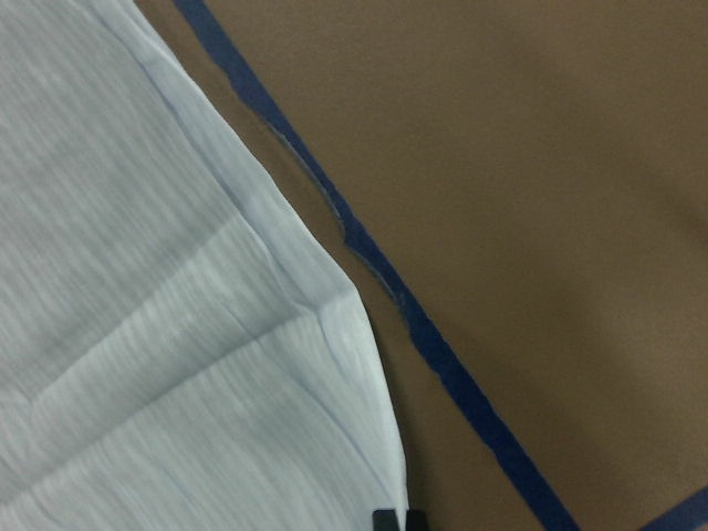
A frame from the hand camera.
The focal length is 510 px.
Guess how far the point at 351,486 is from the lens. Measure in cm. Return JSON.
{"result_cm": 18.1}
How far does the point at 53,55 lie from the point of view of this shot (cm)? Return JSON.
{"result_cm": 19.5}
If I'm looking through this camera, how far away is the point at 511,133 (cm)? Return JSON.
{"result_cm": 17.7}
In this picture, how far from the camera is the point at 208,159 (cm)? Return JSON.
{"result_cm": 18.8}
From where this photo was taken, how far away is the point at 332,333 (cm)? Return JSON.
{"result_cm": 18.1}
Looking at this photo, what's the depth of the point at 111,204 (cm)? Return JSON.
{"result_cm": 19.2}
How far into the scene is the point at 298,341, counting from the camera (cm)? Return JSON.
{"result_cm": 18.3}
